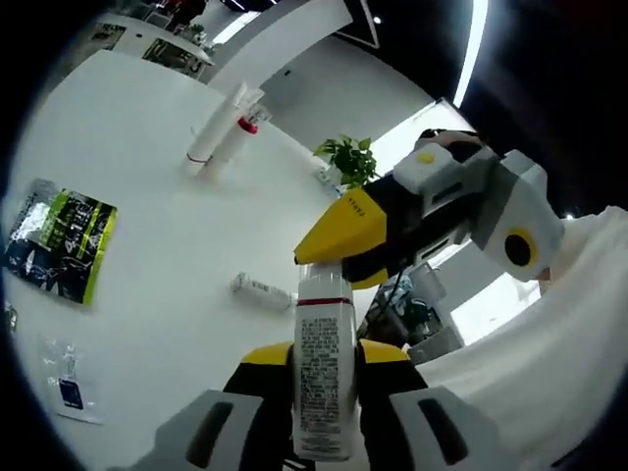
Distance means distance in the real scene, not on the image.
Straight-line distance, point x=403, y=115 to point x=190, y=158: 279.8 cm.
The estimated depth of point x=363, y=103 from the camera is 228.0 cm.
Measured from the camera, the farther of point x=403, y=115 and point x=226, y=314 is point x=403, y=115.
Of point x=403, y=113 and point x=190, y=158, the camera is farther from point x=403, y=113.
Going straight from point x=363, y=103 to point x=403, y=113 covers 56.2 cm.
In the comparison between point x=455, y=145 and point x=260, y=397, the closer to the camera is point x=260, y=397.
